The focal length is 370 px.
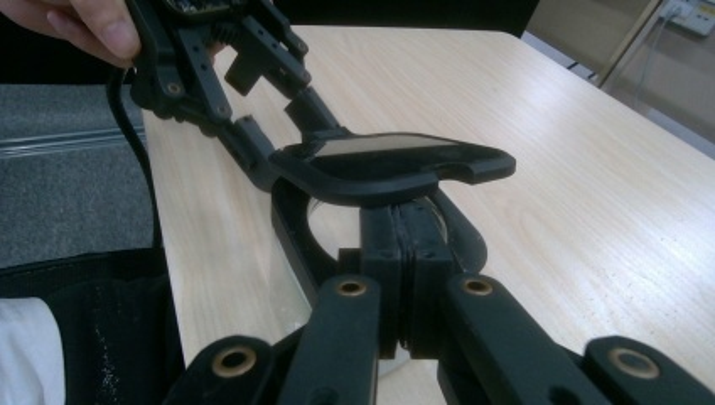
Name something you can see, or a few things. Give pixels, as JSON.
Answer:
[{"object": "black-rimmed lid", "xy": [388, 159]}]

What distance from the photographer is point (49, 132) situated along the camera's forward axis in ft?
3.343

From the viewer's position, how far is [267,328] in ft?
0.628

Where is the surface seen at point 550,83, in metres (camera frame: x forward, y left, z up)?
(0.498, -0.265, 0.162)

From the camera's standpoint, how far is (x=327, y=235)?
243 mm

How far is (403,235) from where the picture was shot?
0.087 metres

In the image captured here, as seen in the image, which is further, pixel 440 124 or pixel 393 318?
pixel 440 124

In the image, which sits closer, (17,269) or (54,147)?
(17,269)

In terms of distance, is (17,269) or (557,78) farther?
(557,78)

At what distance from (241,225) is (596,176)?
335 millimetres

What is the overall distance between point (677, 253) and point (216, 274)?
0.356m

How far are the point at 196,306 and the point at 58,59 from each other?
3.880ft

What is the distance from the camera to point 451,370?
0.234 feet

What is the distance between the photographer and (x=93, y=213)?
896mm

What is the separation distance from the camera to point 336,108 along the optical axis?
350 millimetres

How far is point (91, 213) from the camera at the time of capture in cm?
89.4

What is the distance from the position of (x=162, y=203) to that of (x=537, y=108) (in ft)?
1.350

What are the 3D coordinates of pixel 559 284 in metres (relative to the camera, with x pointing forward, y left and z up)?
(0.251, -0.139, -0.056)
